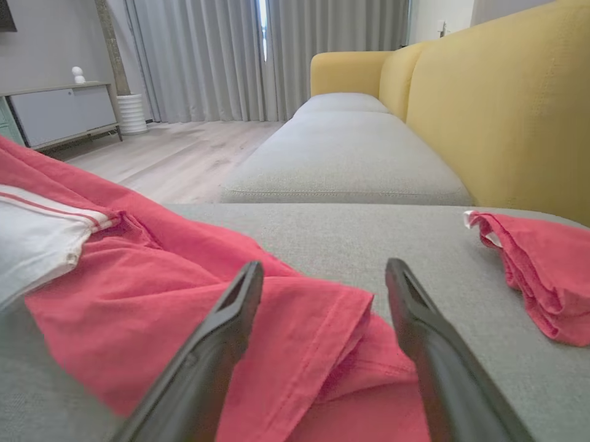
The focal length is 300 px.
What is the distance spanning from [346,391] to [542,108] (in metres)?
0.568

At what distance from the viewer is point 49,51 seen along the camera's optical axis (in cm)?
258.8

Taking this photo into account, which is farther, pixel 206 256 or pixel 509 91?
pixel 509 91

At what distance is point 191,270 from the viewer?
21.4 centimetres

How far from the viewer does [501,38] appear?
615 millimetres

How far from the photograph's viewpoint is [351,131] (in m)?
1.027

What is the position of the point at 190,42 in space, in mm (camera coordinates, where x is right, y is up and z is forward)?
(-1113, 1924, 3483)

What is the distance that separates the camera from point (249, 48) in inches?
135.02

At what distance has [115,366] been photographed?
164 millimetres

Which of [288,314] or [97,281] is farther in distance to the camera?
[97,281]

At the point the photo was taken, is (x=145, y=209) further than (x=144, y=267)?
Yes

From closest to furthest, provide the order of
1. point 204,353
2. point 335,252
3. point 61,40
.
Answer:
point 204,353 → point 335,252 → point 61,40

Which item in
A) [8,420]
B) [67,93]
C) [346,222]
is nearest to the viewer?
[8,420]

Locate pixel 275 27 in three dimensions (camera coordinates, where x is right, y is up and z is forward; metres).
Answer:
(-0.200, 2.003, 3.308)

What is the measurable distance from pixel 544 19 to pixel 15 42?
3.170 meters

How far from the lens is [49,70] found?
2.591m

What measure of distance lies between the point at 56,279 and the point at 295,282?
0.562 ft

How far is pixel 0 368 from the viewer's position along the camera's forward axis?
0.215 meters

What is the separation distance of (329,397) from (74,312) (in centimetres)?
16.0

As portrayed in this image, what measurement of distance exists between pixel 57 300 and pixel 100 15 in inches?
141.81

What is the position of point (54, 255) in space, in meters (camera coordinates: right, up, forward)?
(-0.163, -0.024, 0.215)

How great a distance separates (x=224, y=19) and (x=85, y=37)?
131.0 cm

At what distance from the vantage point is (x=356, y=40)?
10.601 ft
